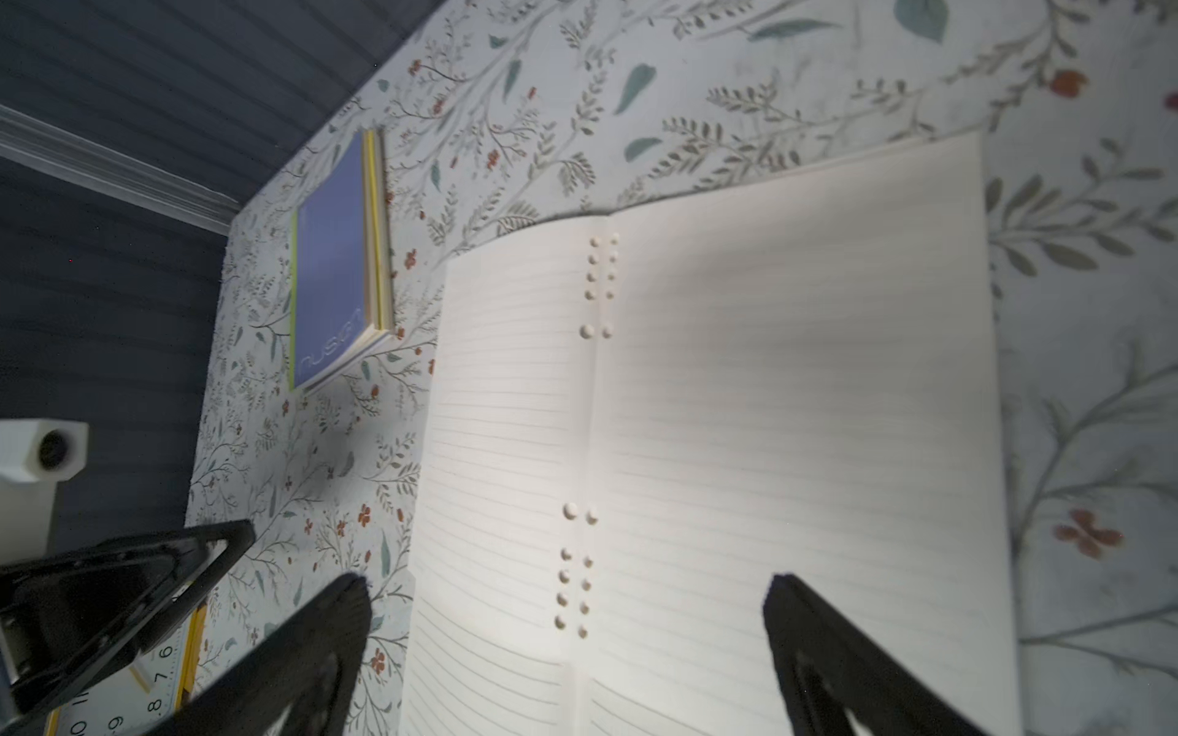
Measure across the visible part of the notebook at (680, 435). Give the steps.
Actual span: about 29.2 cm
Edge pixels: (425, 435), (999, 435)
Span in the image = 999 - 425 = 574 px
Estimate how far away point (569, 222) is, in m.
0.242
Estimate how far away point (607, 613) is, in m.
0.189
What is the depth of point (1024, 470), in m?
0.128
